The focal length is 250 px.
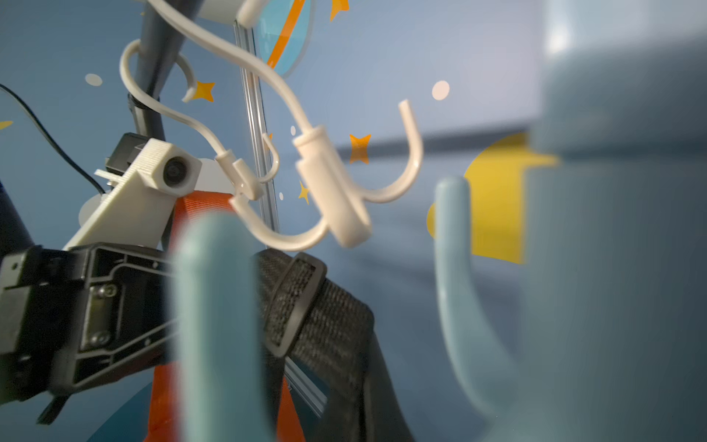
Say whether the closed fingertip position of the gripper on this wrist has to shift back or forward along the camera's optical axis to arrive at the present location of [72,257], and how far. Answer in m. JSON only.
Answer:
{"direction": "forward", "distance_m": 0.033}

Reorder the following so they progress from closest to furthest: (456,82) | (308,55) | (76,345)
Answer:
(76,345) < (456,82) < (308,55)

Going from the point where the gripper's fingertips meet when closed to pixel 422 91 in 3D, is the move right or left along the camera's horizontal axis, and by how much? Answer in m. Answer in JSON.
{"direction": "right", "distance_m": 0.092}

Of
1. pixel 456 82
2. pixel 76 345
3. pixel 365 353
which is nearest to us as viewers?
pixel 365 353

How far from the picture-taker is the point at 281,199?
66.2cm

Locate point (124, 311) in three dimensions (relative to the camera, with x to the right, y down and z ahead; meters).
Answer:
(-0.123, 0.050, 0.134)

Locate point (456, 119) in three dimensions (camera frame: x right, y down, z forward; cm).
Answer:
(12.7, -10.6, 30.5)

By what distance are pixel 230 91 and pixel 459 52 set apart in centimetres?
56.0

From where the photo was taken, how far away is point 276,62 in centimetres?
56.6

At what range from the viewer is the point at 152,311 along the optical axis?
145mm

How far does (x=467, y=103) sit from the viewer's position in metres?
0.29

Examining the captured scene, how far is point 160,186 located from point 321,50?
38.4 centimetres

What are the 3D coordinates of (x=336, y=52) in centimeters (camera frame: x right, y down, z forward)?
(-2.8, -25.3, 42.3)

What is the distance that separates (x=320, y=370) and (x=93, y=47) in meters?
0.70

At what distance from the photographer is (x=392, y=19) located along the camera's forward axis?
340 mm

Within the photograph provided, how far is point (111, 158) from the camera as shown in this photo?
0.17m

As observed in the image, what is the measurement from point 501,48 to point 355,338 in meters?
0.31

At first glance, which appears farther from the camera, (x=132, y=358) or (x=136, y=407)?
(x=136, y=407)

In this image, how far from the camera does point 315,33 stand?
0.45 meters

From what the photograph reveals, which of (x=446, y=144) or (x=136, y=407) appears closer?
(x=446, y=144)

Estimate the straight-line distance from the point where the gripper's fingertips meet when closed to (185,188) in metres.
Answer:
0.17

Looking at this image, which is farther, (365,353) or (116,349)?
(116,349)

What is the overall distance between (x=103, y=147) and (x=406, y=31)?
0.59 meters

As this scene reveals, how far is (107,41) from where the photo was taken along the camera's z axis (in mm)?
473

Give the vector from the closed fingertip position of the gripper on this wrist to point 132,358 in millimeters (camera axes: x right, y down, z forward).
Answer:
(-115, 21, 34)

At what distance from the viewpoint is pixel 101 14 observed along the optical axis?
0.47 meters

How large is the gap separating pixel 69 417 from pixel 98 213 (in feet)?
2.09
